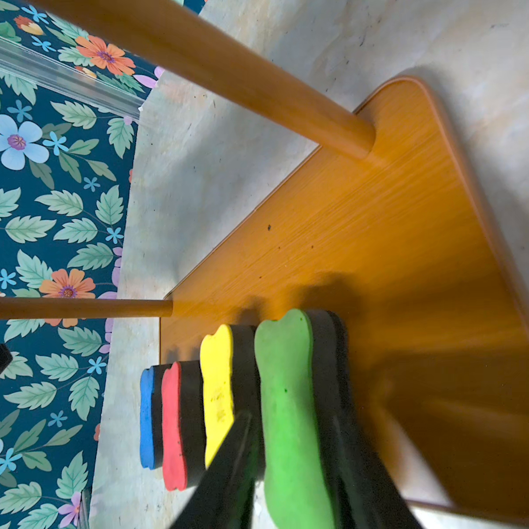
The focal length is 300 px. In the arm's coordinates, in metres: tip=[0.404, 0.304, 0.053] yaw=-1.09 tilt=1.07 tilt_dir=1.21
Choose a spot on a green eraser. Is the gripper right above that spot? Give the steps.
Green eraser: pixel (284, 375)
Going straight down, the gripper lands at: (310, 421)
Error right in the image ≈ -0.013 m
Error up in the image ≈ 0.012 m
Image right, in the arm's axes = (cos(yaw), sin(yaw)) = (cos(-1.09), sin(-1.09)) = (0.462, -0.887)
Image up, in the arm's axes = (-sin(yaw), cos(yaw)) = (0.887, 0.462)
Move = error right * image right + error up * image up = -0.013 * (0.462, -0.887) + 0.012 * (0.887, 0.462) = (0.005, 0.017) m
Goal = tip + move = (0.404, 0.304) + (0.005, 0.017) = (0.409, 0.321) m
Distance to move = sqrt(0.005^2 + 0.017^2) = 0.018 m
Lined up (within 0.02 m)? 0.018 < 0.02, so yes
